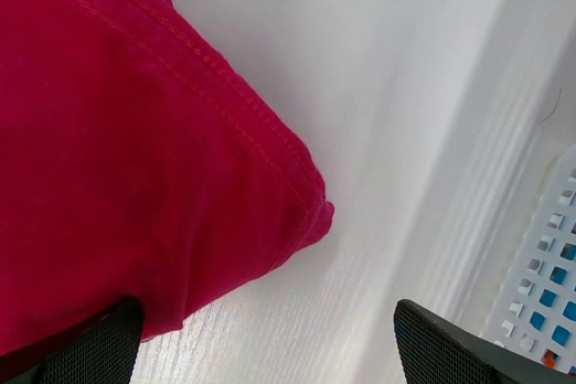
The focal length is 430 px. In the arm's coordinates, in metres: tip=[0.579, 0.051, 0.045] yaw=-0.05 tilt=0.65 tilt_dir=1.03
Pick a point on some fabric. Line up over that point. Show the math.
Fabric: pixel (103, 164)
Going straight down, the gripper lands at: (245, 279)
Gap right in the picture: about -0.047 m
Gap up in the picture: about 0.049 m
Picture right, in the arm's axes = (cos(yaw), sin(yaw)) = (cos(-0.05), sin(-0.05)) = (0.999, -0.050)
Picture up, in the arm's axes = (-sin(yaw), cos(yaw)) = (0.050, 0.999)
Move = gap right * picture right + gap up * picture up = -0.047 * (0.999, -0.050) + 0.049 * (0.050, 0.999) = (-0.045, 0.051) m
Goal = tip + move = (0.579, 0.051) + (-0.045, 0.051) = (0.534, 0.102) m
Distance to move = sqrt((-0.045)^2 + 0.051^2) = 0.068 m
Already lined up (within 0.02 m)? 0.068 >= 0.02, so no
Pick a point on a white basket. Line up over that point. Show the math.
White basket: pixel (556, 312)
Going straight down, the gripper lands at: (245, 279)
Gap right in the picture: about 0.118 m
Gap up in the picture: about -0.012 m
Picture right, in the arm's axes = (cos(yaw), sin(yaw)) = (cos(-0.05), sin(-0.05)) = (0.999, -0.050)
Picture up, in the arm's axes = (-sin(yaw), cos(yaw)) = (0.050, 0.999)
Move = gap right * picture right + gap up * picture up = 0.118 * (0.999, -0.050) + (-0.012) * (0.050, 0.999) = (0.117, -0.018) m
Goal = tip + move = (0.579, 0.051) + (0.117, -0.018) = (0.696, 0.033) m
Distance to move = sqrt(0.117^2 + (-0.018)^2) = 0.118 m
Already lined up (within 0.02 m)? 0.118 >= 0.02, so no
